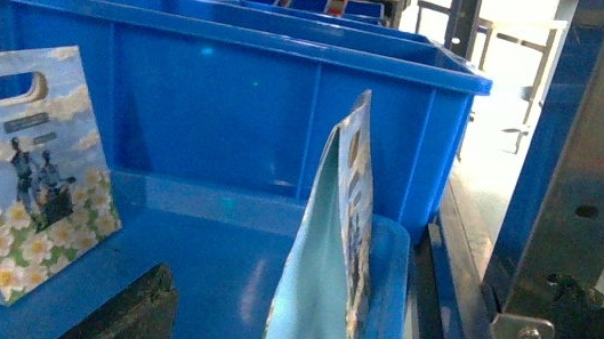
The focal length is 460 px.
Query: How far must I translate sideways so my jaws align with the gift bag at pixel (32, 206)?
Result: left 21.5 cm
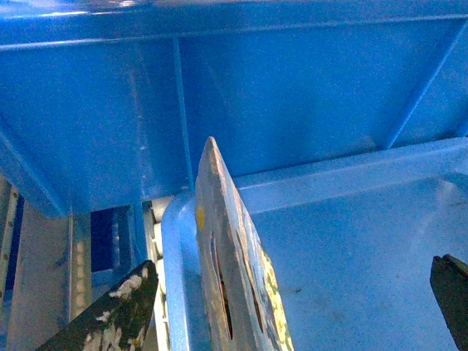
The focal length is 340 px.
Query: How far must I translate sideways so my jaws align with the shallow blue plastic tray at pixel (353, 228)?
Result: right 6.8 cm
